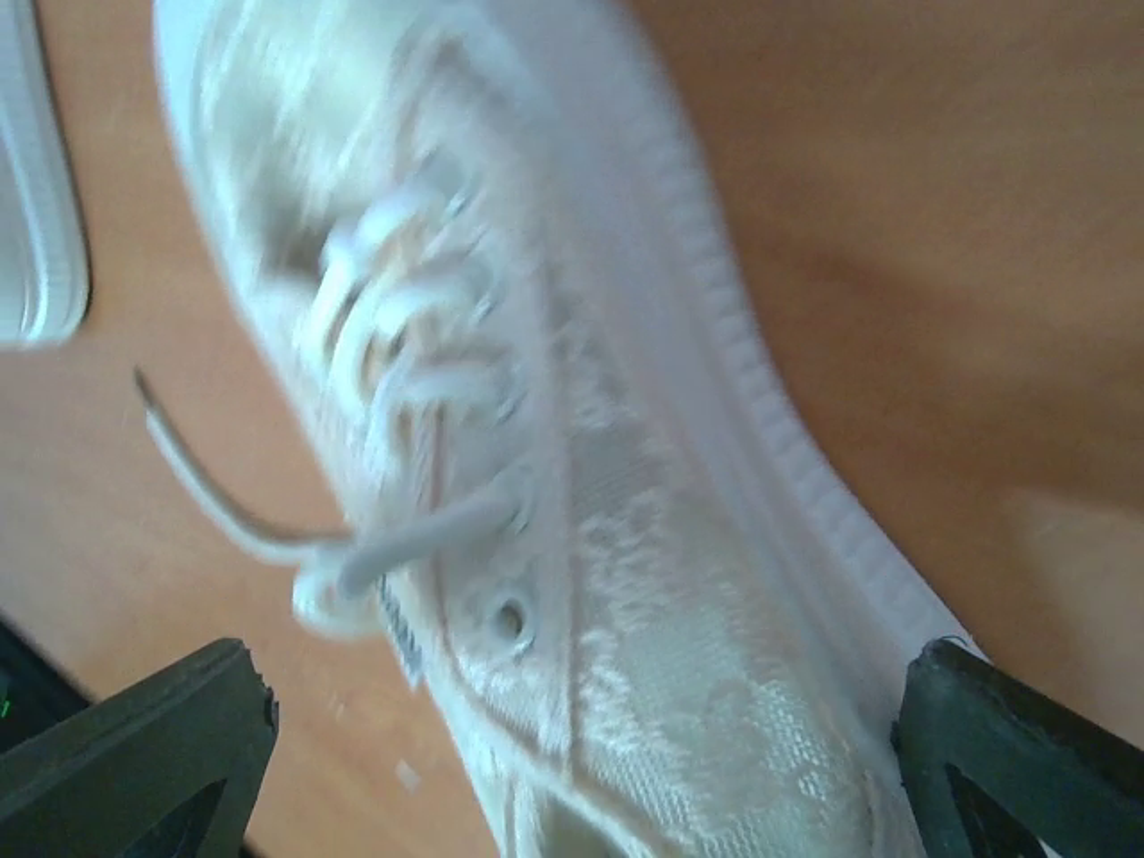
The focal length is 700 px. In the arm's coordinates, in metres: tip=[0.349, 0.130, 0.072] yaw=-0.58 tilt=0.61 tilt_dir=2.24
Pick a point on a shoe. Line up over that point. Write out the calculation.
Shoe: at (662, 630)
Where the gripper would land: (662, 603)
Offset right in the picture ≈ 0.001 m
Offset up in the picture ≈ -0.004 m
Picture right, in the arm's axes = (cos(yaw), sin(yaw)) = (cos(-0.58), sin(-0.58)) = (0.836, -0.548)
Picture up, in the arm's axes = (-sin(yaw), cos(yaw)) = (0.548, 0.836)
Move = offset right * picture right + offset up * picture up = 0.001 * (0.836, -0.548) + (-0.004) * (0.548, 0.836) = (-0.001, -0.004) m
New position = tip + move = (0.349, 0.130) + (-0.001, -0.004) = (0.348, 0.126) m
Length of the move = sqrt((-0.001)^2 + (-0.004)^2) = 0.004 m
Lined up to begin with (within 0.02 m)? 0.004 < 0.02, so yes
